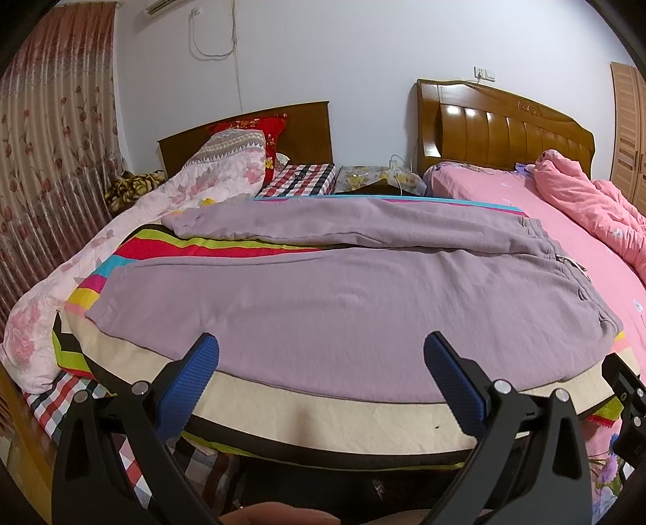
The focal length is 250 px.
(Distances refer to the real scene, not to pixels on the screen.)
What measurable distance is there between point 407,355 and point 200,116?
2.081m

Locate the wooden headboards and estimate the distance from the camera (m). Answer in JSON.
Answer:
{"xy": [505, 129], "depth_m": 1.192}

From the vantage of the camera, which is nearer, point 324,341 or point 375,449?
point 375,449

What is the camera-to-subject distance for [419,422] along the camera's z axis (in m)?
0.175

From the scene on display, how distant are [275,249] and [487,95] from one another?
5.981ft

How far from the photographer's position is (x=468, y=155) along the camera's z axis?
4.401ft

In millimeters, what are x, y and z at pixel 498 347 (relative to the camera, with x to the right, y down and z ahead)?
(194, 89, 213)

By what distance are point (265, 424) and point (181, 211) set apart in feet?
2.053

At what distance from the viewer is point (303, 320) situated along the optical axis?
0.282 m

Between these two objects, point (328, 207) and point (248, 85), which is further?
point (248, 85)

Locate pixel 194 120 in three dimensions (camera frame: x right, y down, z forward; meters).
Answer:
(-1.006, -1.158, 1.542)

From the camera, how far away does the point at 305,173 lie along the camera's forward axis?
59.49 inches

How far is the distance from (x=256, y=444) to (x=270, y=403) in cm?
4.4

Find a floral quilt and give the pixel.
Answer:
[61, 283]

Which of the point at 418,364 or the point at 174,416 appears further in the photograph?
the point at 418,364

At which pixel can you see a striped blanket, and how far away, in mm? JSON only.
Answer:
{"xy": [226, 246], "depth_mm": 448}

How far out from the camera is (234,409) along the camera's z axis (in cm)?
19.9

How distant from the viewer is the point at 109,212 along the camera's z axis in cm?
146.7

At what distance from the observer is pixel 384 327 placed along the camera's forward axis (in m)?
0.263

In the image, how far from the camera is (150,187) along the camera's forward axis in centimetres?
157.0
